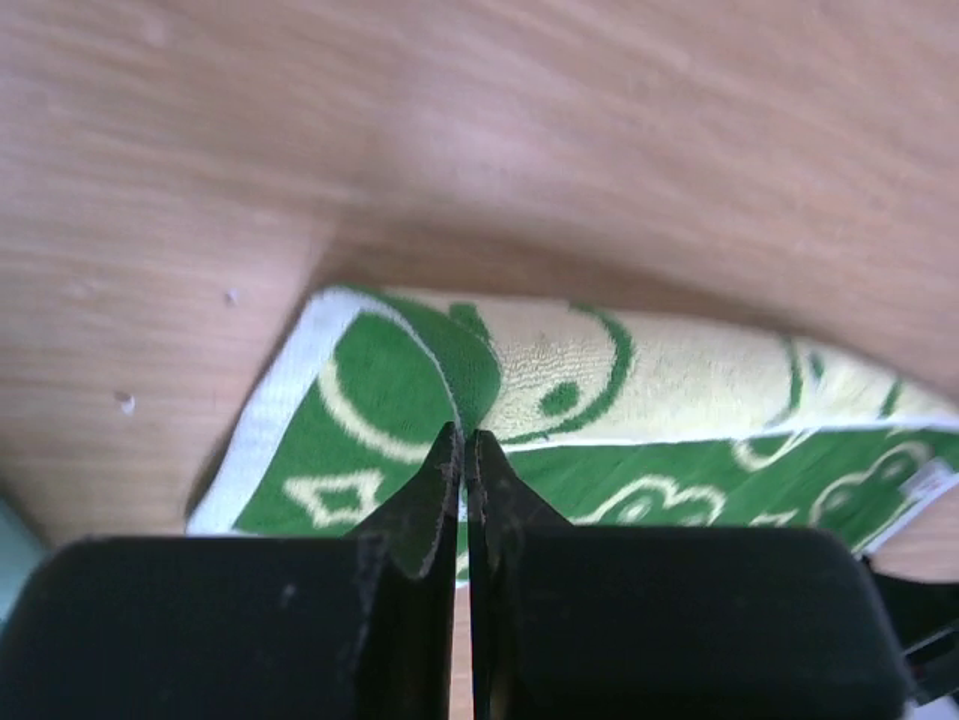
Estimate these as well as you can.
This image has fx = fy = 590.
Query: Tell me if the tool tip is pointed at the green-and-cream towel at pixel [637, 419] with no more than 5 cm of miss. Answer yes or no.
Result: No.
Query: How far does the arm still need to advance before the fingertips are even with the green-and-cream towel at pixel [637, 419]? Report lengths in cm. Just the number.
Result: 5.0
